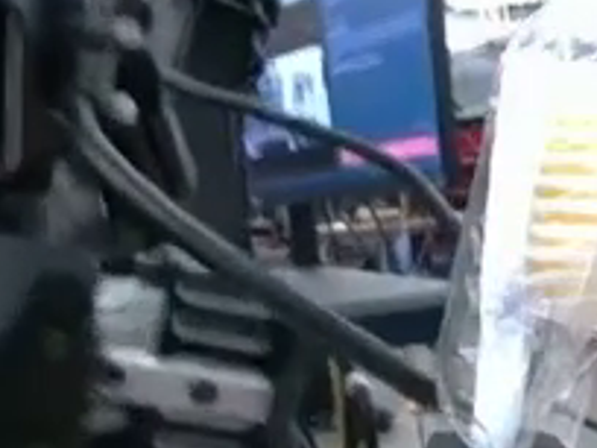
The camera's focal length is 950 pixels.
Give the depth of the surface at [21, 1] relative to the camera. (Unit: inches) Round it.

The camera is 8 inches from the surface at [21, 1].

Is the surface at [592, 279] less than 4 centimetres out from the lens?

No.

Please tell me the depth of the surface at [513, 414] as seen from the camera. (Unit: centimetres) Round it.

Approximately 10 centimetres.

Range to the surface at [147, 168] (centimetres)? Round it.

Depth: 34 centimetres.

